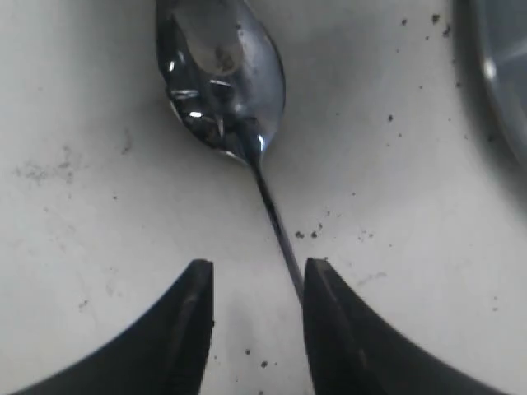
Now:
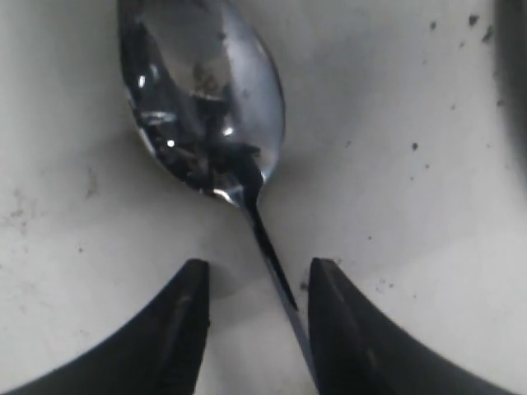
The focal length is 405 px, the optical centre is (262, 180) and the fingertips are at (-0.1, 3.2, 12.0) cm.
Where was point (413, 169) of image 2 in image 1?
[388, 136]
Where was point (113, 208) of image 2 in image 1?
[143, 164]
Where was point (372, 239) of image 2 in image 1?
[355, 194]
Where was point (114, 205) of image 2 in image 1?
[144, 161]
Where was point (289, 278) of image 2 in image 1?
[287, 228]
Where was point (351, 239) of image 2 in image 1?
[337, 193]
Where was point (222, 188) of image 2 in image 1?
[233, 151]
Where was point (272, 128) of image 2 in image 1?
[274, 101]
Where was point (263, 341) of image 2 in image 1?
[264, 283]
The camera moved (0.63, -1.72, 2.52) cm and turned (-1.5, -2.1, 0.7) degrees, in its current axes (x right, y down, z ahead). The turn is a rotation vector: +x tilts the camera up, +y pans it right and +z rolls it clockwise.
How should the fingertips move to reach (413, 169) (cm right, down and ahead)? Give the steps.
Match in image 1: (388, 136)
Lens distortion: small
Corrected for the turn = (388, 136) rotated by (1.5, 2.1, -0.7) degrees = (404, 123)
Disparity in y = 123 − 169 = -46 px
Pixels from centre = 123 − 180 = -57 px
Depth = (focal length × move down − pixels from centre × move ahead) ÷ disparity = (405 × (-1.72) − (-57) × 2.52) ÷ (-46) = (-696.6 − (-143.64)) ÷ (-46) = -552.96 ÷ (-46) = 12.0 cm
Right of the camera = (x − centre x) × depth ÷ focal length = (413 − 262) × 12.0 ÷ 405 = 4.5 cm
Down from the camera = (y − centre y) × depth ÷ focal length = (169 − 180) × 12.0 ÷ 405 = -0.3 cm
From the fingertips = (right, down, depth) − fingertips = (4.5, -0.3, 12.0) − (-0.1, 3.2, 12.0) = (4.6, -3.5, 0.0) cm
Between the fingers? no
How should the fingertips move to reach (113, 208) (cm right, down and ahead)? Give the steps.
Match in image 1: (143, 164)
Lens distortion: small
Corrected for the turn = (143, 164) rotated by (1.5, 2.1, -0.7) degrees = (159, 155)
Disparity in y = 155 − 208 = -53 px
Pixels from centre = 155 − 180 = -25 px
Depth = (focal length × move down − pixels from centre × move ahead) ÷ disparity = (405 × (-1.72) − (-25) × 2.52) ÷ (-53) = (-696.6 − (-63)) ÷ (-53) = -633.6 ÷ (-53) = 12.0 cm
Right of the camera = (x − centre x) × depth ÷ focal length = (113 − 262) × 12.0 ÷ 405 = -4.4 cm
Down from the camera = (y − centre y) × depth ÷ focal length = (208 − 180) × 12.0 ÷ 405 = 0.8 cm
From the fingertips = (right, down, depth) − fingertips = (-4.4, 0.8, 12.0) − (-0.1, 3.2, 12.0) = (-4.3, -2.4, 0.0) cm
Between the fingers? no
